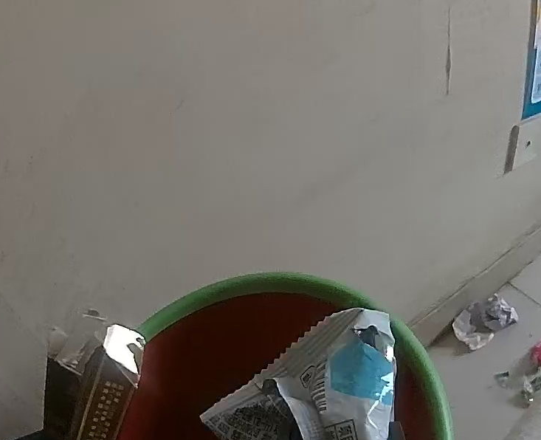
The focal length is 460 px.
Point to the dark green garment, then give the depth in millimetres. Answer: not in this picture
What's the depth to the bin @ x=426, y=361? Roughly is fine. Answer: 238 mm
